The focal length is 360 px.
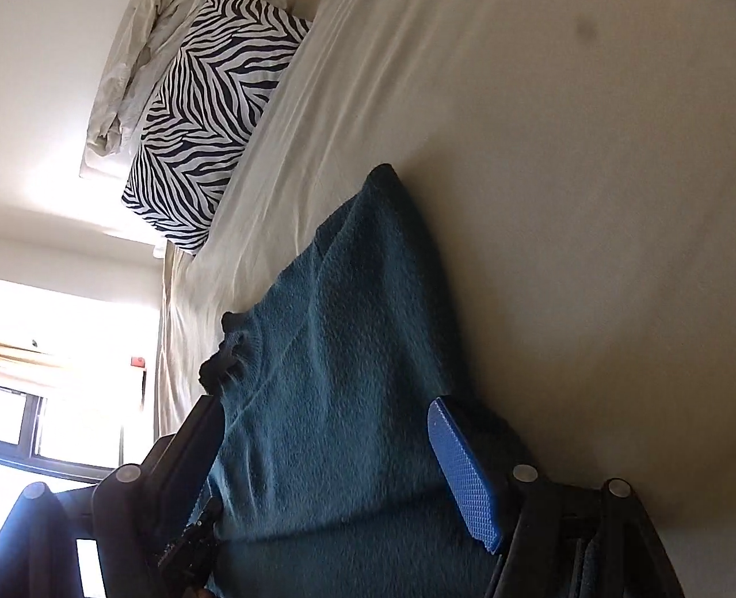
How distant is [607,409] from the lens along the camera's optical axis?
80 mm

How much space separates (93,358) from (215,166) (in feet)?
8.26

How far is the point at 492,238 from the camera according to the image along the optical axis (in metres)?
0.13

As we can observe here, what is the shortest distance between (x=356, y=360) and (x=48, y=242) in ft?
9.26

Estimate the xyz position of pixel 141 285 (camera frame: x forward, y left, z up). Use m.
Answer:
(2.214, 1.635, 0.117)

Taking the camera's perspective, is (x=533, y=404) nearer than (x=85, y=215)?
Yes

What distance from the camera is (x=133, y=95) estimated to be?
2.196 feet

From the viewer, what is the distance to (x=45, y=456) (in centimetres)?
164.3

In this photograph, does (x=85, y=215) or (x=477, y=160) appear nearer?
(x=477, y=160)

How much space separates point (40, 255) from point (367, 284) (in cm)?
279.1

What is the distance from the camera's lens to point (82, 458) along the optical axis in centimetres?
184.6

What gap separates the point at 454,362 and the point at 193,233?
0.80m

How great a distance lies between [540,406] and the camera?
0.320ft

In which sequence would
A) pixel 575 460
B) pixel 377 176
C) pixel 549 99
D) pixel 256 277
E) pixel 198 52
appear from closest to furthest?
pixel 575 460 → pixel 549 99 → pixel 377 176 → pixel 256 277 → pixel 198 52

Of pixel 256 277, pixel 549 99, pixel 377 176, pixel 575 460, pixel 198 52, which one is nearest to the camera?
pixel 575 460

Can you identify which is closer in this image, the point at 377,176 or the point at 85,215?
the point at 377,176

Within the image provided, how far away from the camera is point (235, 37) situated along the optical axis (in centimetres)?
50.2

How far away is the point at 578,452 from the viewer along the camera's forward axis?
8.4cm

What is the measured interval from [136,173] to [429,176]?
2.765 ft

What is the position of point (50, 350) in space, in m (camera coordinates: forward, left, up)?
(1.965, 2.496, -0.390)

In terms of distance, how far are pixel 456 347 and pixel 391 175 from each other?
96 millimetres

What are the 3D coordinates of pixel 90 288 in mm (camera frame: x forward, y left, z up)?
(1928, 1923, 100)

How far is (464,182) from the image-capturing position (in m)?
0.14
